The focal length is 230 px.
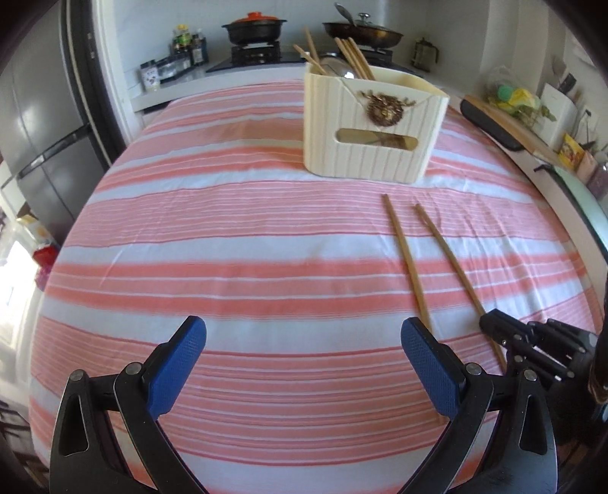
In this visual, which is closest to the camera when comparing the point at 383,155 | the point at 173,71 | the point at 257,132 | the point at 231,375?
the point at 231,375

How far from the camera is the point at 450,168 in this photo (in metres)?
0.300

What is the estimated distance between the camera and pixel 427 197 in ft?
0.839

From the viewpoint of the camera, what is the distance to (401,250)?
0.686 feet

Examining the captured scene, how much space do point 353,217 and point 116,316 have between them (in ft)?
0.834

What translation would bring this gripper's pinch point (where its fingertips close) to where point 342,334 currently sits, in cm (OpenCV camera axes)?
(3.0, 2.6, 3.4)

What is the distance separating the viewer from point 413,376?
141 millimetres

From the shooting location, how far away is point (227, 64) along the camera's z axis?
60.9 centimetres

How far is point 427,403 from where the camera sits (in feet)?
0.418

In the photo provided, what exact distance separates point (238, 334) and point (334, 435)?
0.101 metres

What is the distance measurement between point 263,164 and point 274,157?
2.2 cm

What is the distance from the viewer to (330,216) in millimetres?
232

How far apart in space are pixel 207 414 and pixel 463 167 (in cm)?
45.7

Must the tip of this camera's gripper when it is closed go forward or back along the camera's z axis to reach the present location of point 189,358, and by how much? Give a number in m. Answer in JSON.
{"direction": "back", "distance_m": 0.042}

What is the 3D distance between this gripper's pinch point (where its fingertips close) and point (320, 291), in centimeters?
5.7

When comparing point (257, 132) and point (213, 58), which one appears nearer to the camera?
point (257, 132)

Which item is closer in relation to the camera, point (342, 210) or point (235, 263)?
point (235, 263)

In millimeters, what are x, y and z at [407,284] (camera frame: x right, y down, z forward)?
(91, 29, 187)

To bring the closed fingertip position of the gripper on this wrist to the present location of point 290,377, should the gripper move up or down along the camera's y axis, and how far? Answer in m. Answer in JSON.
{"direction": "down", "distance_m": 0.052}

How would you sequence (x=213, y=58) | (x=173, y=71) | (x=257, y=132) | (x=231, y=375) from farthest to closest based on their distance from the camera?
1. (x=213, y=58)
2. (x=173, y=71)
3. (x=257, y=132)
4. (x=231, y=375)

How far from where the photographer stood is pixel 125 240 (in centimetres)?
21.5

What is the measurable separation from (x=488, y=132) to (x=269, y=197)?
597 mm

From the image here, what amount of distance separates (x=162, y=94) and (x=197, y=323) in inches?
30.23

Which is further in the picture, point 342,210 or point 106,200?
point 106,200

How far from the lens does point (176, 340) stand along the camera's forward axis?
0.276 feet

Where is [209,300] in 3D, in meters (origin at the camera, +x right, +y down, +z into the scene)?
(-0.076, 0.040, 0.179)

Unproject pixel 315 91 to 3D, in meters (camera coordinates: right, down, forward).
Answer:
(0.014, -0.158, 0.192)
